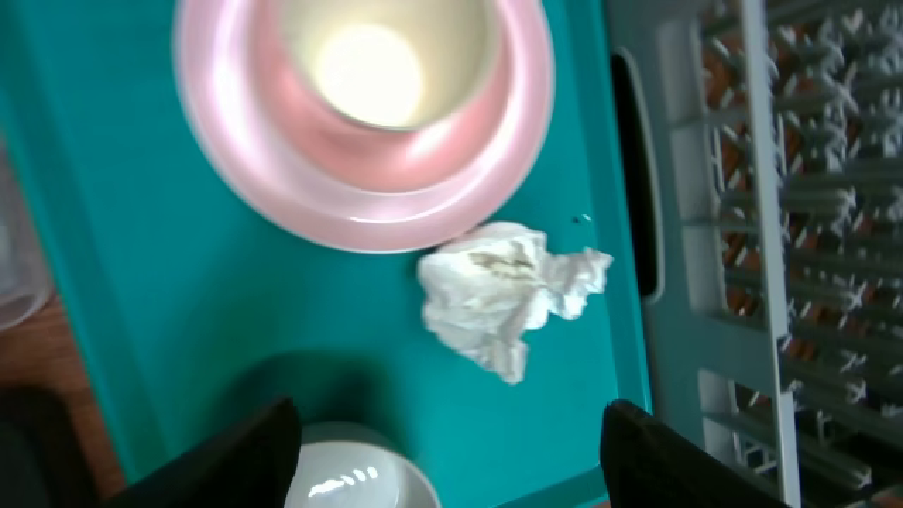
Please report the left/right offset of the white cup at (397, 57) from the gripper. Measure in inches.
Left by 1 inch.
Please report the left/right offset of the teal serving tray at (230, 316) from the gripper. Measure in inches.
Left by 5 inches.
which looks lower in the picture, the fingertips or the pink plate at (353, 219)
The fingertips are lower in the picture.
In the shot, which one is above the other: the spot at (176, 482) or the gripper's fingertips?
The gripper's fingertips appear above the spot at (176, 482) in the shot.
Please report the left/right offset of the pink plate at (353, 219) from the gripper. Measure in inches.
Left by 2 inches.
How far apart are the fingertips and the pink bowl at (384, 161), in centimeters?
17 centimeters.
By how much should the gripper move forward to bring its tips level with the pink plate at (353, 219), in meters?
0.15 meters.
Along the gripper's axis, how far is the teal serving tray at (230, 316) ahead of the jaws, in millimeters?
134 millimeters.
